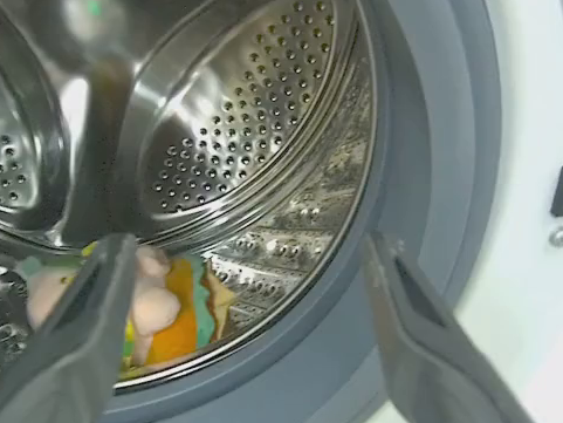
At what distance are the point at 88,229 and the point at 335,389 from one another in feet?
1.412

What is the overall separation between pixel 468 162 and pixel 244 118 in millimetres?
416

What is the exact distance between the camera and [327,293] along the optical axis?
0.965 feet

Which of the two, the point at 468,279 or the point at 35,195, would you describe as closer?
the point at 468,279

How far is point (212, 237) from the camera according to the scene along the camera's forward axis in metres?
0.627

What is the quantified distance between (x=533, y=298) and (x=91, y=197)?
0.470m

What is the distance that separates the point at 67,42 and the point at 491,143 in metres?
0.434

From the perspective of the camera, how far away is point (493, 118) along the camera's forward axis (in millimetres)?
199

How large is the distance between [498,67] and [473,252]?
0.244 ft

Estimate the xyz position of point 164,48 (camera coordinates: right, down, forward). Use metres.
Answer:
(-0.111, -0.152, 0.538)

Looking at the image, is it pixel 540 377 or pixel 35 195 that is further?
pixel 35 195

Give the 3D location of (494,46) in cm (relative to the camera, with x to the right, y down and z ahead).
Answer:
(6.9, -5.3, 18.7)

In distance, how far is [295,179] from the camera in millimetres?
610

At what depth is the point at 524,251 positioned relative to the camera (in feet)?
0.775

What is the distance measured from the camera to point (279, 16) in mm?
544

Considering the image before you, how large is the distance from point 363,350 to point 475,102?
118mm

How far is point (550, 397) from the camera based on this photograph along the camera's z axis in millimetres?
272

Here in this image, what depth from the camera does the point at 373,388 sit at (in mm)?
256

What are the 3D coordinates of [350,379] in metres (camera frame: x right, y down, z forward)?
(0.030, 0.075, 0.254)

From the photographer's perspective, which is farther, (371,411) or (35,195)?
(35,195)

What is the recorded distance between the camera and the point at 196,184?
62.2 centimetres
